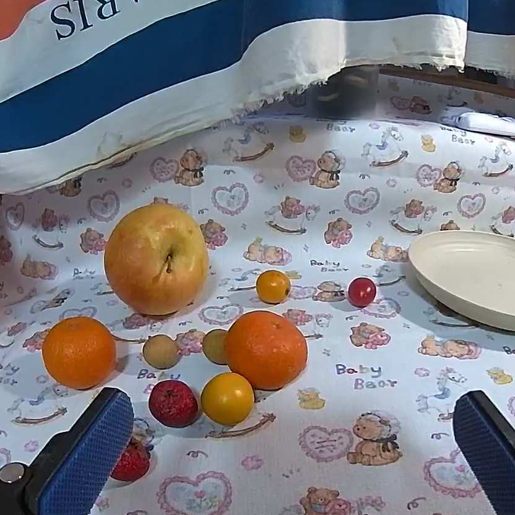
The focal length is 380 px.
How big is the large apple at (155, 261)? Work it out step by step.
Real size ~ 8.4 cm
Edges: (138, 208), (173, 312)
Apparent size = sqrt((173 - 138)**2 + (312 - 208)**2) = 110 px
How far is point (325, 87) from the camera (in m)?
0.354
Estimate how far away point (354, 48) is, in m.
0.285
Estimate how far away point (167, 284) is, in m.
0.267
